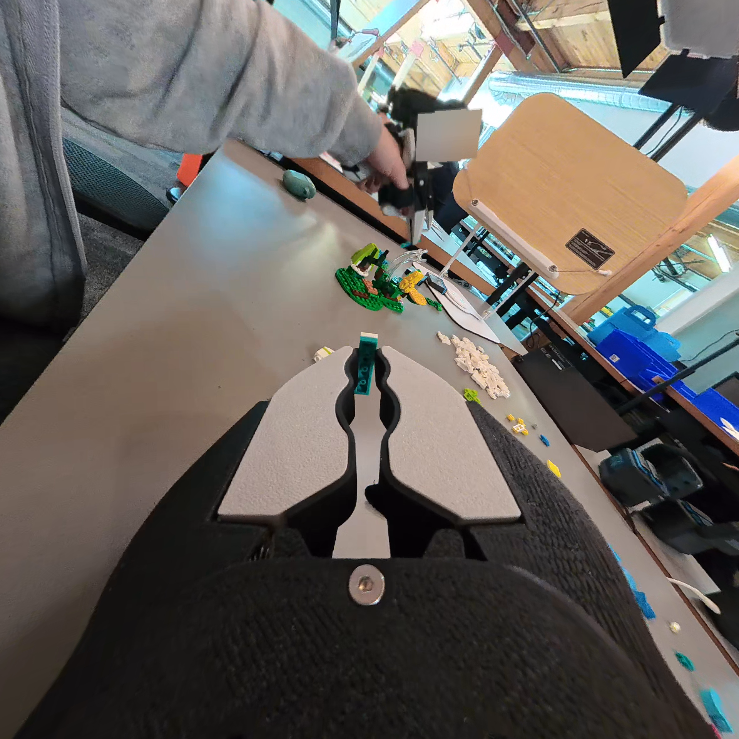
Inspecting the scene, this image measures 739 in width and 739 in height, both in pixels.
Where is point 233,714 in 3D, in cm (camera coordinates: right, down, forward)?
(-1.7, 4.2, 3.8)

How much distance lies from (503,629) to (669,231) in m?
3.346

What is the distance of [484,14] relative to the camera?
15.239 ft

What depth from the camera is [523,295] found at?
83.26 inches

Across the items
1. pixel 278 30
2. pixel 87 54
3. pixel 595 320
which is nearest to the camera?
pixel 87 54

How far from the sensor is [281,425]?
86mm

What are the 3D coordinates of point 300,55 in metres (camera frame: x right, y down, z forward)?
(-0.067, -0.306, 0.301)

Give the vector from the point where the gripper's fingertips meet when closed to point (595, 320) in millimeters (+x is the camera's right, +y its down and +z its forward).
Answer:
(2839, -604, 3754)

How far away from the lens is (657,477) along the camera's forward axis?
0.432 metres

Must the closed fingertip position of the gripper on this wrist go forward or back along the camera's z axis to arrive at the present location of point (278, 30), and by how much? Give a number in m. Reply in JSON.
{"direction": "forward", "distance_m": 0.144}

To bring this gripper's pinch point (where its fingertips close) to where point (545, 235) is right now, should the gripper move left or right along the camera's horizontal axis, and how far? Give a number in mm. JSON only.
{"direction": "right", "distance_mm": 322}

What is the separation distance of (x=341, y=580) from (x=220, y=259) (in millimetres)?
285

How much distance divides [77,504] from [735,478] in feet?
5.985

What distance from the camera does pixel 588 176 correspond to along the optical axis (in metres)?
0.541

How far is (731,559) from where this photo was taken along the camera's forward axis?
1.278m

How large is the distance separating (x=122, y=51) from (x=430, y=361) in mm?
383

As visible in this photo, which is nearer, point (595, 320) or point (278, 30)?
point (278, 30)

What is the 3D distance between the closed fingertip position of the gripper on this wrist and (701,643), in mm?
456

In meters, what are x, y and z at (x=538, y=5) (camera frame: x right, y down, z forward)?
(2.408, -5.181, 4.414)

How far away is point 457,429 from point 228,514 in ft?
0.192

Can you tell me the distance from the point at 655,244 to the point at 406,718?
10.953 feet

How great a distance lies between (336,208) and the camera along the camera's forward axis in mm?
641

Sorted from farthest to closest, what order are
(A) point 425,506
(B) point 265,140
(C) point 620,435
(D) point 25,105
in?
1. (C) point 620,435
2. (B) point 265,140
3. (D) point 25,105
4. (A) point 425,506

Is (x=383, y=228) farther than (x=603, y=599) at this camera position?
Yes

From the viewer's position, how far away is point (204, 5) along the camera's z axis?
0.248m

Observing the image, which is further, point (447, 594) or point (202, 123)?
point (202, 123)

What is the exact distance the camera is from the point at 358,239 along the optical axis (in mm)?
572
